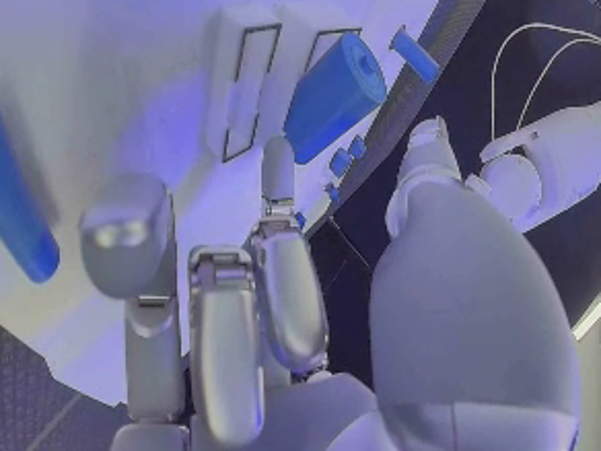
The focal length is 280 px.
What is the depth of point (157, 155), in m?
0.10
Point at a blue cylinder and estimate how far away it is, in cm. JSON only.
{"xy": [336, 93], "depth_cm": 11.3}
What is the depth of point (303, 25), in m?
0.10
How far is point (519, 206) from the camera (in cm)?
30.3
